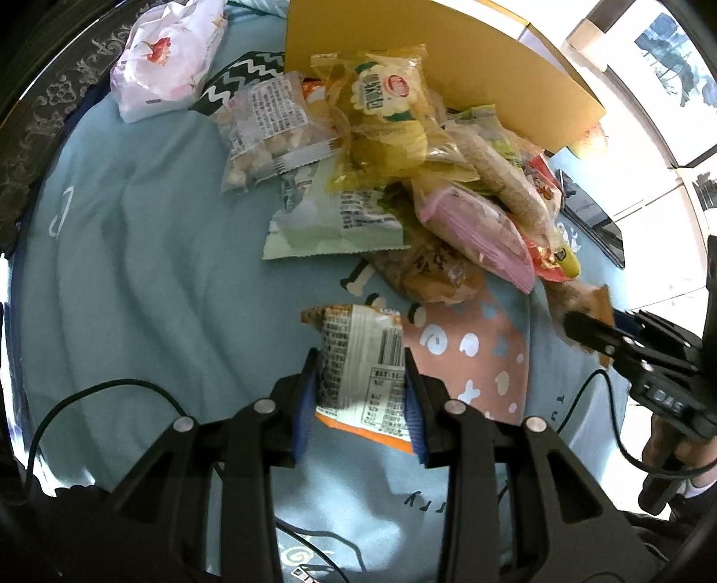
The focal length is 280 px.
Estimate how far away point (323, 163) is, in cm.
14.8
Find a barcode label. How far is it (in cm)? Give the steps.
Position in the image: (392, 341)
Edges: (391, 328), (391, 365)
Size in the image = 365 - 328 = 37 px
Physical size ≈ 1.4 cm
Distance from the camera = focal length * physical size / size in the image = 280 * 1.4 / 37 = 10.6 cm
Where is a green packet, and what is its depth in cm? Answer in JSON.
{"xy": [314, 221], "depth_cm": 14.9}
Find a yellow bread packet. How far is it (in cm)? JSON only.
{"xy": [377, 92], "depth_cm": 11.3}
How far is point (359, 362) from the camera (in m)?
0.10
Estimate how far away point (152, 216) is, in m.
0.15
